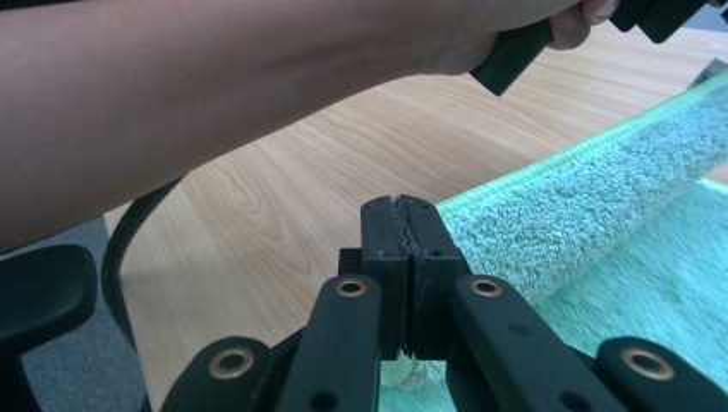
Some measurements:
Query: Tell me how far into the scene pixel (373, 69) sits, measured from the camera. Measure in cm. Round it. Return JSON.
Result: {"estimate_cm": 16}
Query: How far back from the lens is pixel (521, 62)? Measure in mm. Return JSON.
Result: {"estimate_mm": 167}
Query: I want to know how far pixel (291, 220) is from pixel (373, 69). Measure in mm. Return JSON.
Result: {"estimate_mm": 139}
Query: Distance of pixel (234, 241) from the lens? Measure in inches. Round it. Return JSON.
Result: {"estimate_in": 10}
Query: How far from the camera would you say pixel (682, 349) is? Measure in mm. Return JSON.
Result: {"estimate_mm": 166}
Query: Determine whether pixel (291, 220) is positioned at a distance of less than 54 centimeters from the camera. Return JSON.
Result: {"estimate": true}
